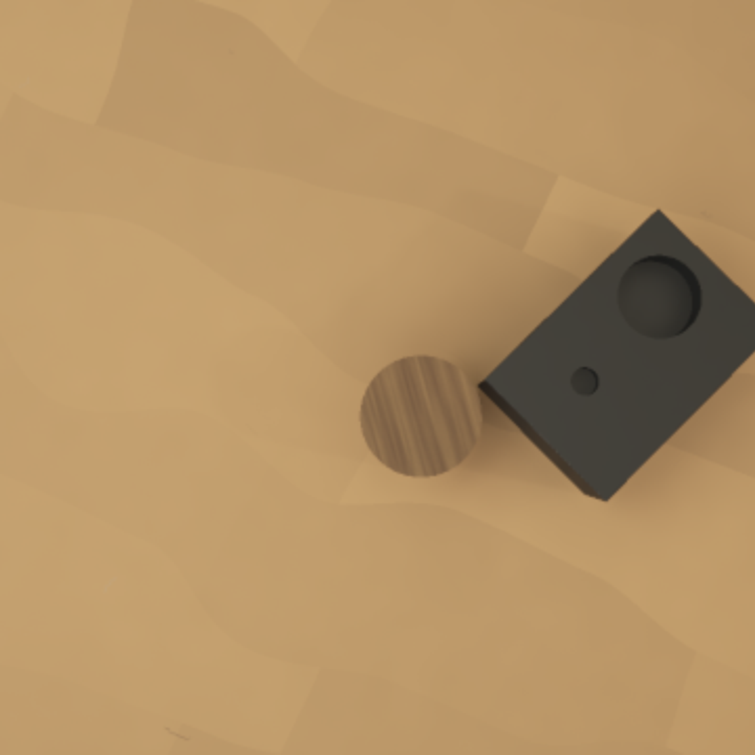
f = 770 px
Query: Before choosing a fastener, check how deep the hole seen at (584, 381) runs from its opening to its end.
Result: 5 mm
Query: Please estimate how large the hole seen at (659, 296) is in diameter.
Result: 30 mm
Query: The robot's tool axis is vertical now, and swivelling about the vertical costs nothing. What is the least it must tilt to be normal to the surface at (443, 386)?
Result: 0 deg
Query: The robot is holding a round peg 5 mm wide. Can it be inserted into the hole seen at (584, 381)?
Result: Yep
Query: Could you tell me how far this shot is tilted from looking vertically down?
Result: 6 deg
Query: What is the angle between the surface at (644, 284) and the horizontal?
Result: 0 deg
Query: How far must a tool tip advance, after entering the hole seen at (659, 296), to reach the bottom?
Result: 10 mm
